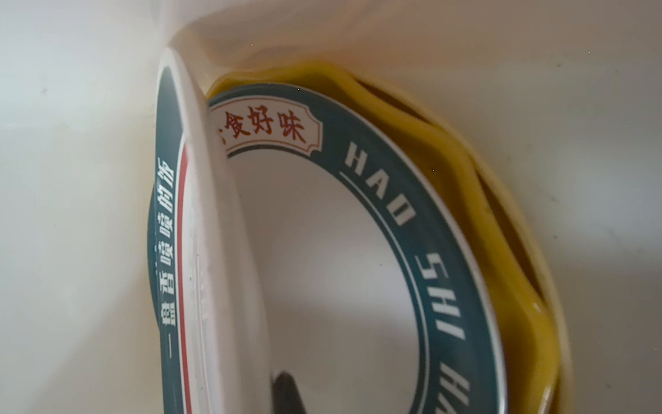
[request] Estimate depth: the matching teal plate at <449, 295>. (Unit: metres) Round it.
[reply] Approximately 0.13 metres.
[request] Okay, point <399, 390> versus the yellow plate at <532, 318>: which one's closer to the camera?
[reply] Should be the yellow plate at <532, 318>.
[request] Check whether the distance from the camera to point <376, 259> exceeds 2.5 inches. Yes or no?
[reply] Yes.
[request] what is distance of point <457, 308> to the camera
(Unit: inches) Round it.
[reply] Approximately 5 inches.
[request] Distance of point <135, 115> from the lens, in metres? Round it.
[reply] Its depth is about 0.19 metres.
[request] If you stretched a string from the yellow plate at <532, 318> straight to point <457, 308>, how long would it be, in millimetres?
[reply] It comes to 18 millimetres.
